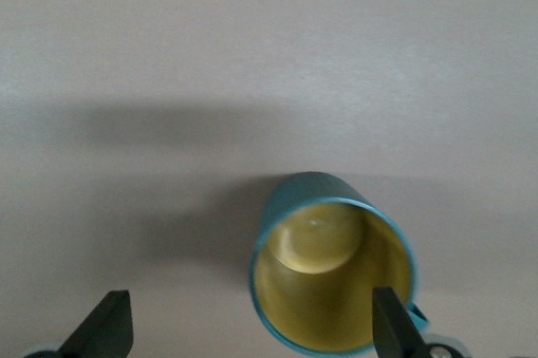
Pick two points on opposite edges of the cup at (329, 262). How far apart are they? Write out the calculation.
Actual size ≈ 11.1 cm
Edge pixels: (311, 172), (348, 355)
Size in pixels = √((348 − 311)² + (355 − 172)²) = 187 px
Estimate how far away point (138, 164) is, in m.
0.282
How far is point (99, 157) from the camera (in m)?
0.281
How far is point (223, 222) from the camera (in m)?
0.289
